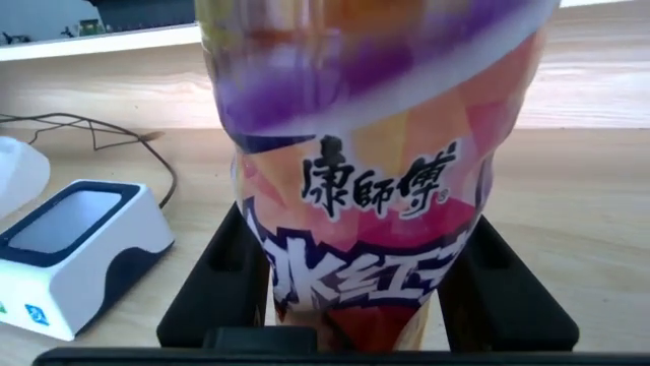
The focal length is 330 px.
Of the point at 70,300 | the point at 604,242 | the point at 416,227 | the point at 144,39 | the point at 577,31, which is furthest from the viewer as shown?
the point at 144,39

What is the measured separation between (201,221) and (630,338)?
36.8 centimetres

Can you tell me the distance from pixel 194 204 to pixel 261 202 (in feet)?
1.182

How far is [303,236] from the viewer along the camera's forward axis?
2.70 inches

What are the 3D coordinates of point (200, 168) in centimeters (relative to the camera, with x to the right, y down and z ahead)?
(-17.9, -2.2, 48.3)

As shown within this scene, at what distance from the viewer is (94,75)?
64.7 centimetres

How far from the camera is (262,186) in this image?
2.58 inches

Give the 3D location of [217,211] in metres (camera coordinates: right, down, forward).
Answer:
(-0.120, 0.033, 0.376)

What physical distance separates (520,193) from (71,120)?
86.2 cm

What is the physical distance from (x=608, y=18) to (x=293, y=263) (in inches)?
19.18

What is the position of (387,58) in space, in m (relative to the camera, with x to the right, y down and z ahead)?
(0.009, -0.018, 0.049)

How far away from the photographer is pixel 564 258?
0.865 ft

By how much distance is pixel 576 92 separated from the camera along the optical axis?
0.416m

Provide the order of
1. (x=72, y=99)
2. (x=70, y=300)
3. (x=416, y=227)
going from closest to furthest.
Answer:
(x=416, y=227)
(x=70, y=300)
(x=72, y=99)

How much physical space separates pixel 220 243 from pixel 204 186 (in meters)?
0.370

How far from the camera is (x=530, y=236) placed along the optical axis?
0.288 m

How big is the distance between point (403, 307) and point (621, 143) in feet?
1.509

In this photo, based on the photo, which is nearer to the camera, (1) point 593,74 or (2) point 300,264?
(2) point 300,264

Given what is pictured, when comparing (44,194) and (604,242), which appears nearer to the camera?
(604,242)

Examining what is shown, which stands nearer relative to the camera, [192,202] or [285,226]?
[285,226]

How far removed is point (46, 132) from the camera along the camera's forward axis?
2.426 ft

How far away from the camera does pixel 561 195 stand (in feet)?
1.073

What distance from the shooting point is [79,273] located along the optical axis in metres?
0.239
